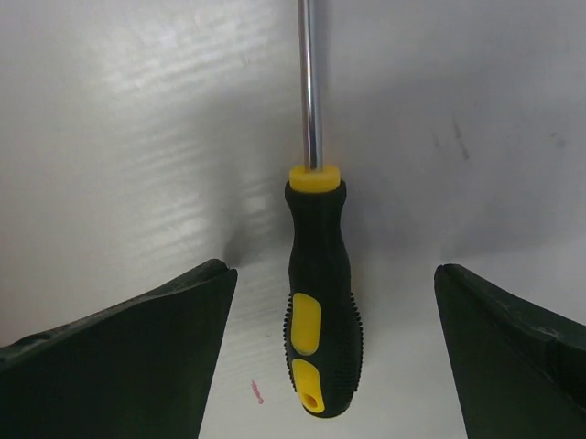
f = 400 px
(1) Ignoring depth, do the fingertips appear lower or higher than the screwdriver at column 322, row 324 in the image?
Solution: Higher.
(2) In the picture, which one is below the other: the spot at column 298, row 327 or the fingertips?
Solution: The spot at column 298, row 327.
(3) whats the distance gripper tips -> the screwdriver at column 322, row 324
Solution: 2.2 centimeters.
